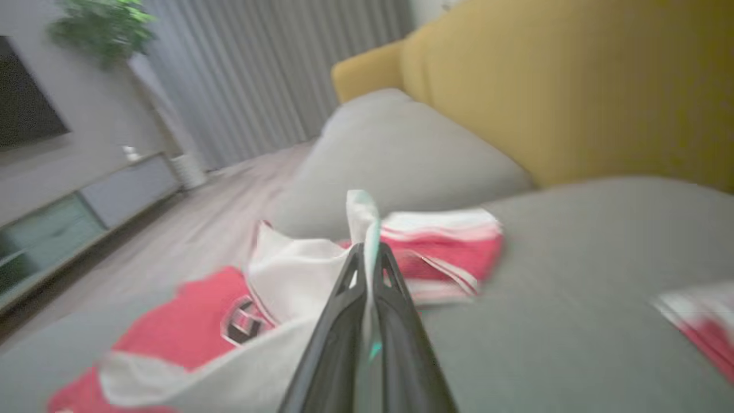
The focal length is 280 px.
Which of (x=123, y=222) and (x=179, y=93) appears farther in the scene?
(x=179, y=93)

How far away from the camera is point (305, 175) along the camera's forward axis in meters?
0.785

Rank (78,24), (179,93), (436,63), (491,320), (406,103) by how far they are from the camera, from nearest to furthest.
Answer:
(491,320)
(436,63)
(406,103)
(78,24)
(179,93)

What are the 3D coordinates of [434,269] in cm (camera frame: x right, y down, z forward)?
(6.2, 3.7, 26.0)

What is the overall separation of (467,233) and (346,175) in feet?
1.357

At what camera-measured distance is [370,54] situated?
239.2 centimetres

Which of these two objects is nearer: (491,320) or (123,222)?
(491,320)

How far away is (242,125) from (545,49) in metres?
3.688

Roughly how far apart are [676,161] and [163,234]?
2.475 m

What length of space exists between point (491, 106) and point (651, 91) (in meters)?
0.337

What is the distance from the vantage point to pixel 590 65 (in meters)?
0.374

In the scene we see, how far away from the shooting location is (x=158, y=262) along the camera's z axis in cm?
156.1

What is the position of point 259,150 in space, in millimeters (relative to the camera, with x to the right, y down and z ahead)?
(-1388, -1014, 3620)

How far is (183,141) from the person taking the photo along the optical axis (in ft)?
10.610

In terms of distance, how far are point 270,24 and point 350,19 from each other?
84.9cm

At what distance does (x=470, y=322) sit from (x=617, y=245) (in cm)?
14.9

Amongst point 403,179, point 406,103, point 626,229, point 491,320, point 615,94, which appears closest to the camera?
point 491,320

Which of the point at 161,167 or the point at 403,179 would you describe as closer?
the point at 403,179

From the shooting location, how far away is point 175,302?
1.086 ft

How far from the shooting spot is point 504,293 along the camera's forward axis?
22.2cm

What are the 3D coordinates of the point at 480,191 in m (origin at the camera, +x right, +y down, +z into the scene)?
(0.197, -0.067, 0.496)

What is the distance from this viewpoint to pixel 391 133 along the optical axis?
2.758ft

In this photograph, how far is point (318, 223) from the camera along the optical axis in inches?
21.44
